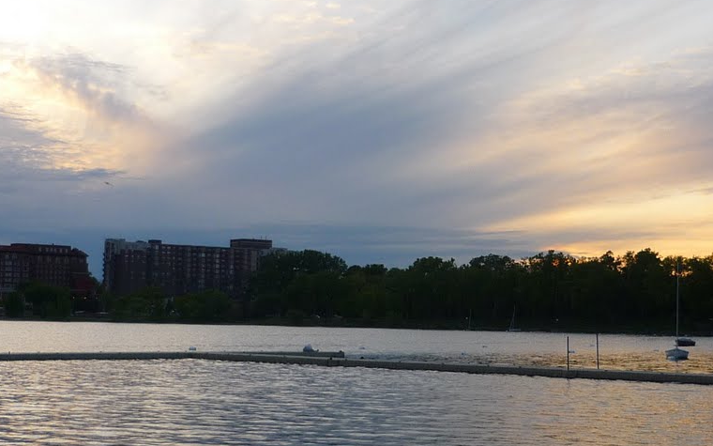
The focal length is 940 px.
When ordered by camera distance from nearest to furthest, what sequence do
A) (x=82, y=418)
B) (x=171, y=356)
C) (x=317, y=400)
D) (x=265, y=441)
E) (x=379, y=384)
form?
(x=265, y=441) < (x=82, y=418) < (x=317, y=400) < (x=379, y=384) < (x=171, y=356)

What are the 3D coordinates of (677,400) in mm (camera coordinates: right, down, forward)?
(14830, 8184, 43761)

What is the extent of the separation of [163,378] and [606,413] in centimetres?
2562

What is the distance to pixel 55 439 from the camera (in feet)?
90.1

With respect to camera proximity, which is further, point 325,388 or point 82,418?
point 325,388

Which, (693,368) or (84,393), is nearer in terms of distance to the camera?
(84,393)

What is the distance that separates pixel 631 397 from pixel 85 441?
1071 inches

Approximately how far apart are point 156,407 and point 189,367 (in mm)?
25321

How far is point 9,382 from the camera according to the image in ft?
158

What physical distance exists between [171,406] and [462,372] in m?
27.0

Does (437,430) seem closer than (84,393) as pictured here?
Yes

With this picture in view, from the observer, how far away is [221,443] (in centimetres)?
2749

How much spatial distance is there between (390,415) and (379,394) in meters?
8.75

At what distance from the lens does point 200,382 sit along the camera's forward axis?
50.4 meters

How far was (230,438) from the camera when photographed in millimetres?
28543

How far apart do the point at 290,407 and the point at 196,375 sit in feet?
62.1

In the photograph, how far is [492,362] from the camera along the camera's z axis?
7983 cm

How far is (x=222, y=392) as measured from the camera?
4436 centimetres

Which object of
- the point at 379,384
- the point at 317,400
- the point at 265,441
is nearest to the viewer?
the point at 265,441

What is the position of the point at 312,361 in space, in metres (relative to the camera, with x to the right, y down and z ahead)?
(-3.07, 9.69, 66.07)

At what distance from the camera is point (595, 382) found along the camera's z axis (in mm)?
53170

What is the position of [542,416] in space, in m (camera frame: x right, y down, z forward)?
(7.13, 7.40, 36.23)

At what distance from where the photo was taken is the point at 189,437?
94.4 feet
